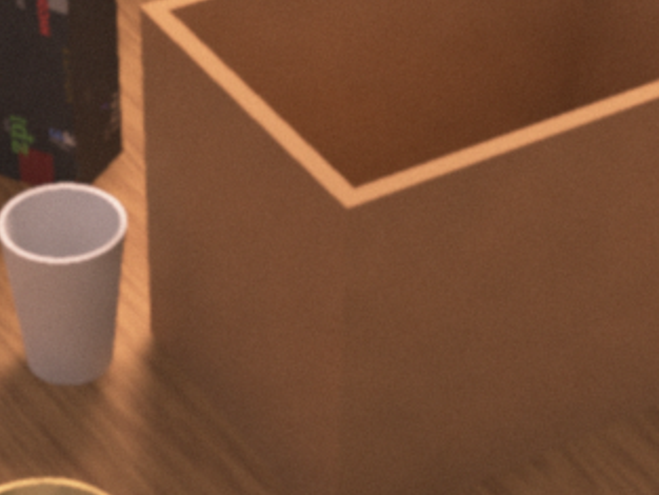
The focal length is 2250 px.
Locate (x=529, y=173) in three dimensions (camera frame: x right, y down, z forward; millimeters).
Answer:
(97, -36, 1095)

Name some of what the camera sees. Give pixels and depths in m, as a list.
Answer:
- cup (66, 289): 1.213 m

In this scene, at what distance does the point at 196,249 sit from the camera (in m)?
1.206

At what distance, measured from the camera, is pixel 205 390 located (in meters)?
1.260

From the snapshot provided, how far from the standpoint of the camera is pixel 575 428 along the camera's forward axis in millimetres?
1235

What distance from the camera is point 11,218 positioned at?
4.061ft

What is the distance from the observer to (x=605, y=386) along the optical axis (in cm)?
122.8

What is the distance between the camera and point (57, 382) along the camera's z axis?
126.5 cm

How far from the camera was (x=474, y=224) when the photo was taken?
109.3 centimetres

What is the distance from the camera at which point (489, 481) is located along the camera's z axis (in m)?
1.213

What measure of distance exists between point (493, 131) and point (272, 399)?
10.36 inches

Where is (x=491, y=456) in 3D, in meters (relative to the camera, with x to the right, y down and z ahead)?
(0.087, 0.112, 1.206)
